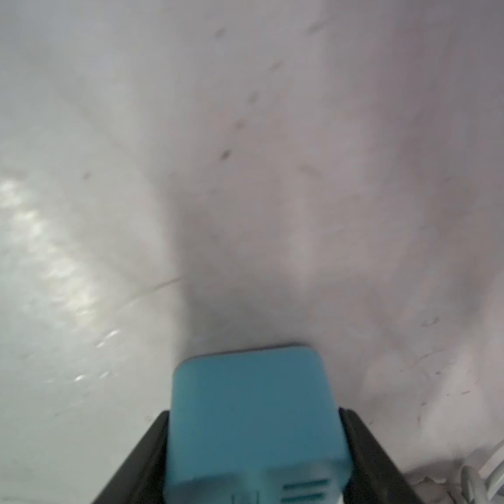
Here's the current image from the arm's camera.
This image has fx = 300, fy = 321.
Q: How far left or right of the fingertips is the teal socket at column 251, row 400 (inches)?
A: Centering the tool tip on the teal socket at column 251, row 400 calls for a sideways translation of 0.1 in left.
Q: how far up or down should you move the gripper, in its own frame, to line up on the teal socket at column 251, row 400 (inches)?
A: The gripper's vertical error to the teal socket at column 251, row 400, expressed in its own frame, is 0.7 in up.
Q: Can you tell how far the teal socket at column 251, row 400 is from the camera (inches)?
A: The image puts the teal socket at column 251, row 400 at a depth of 3.3 in.
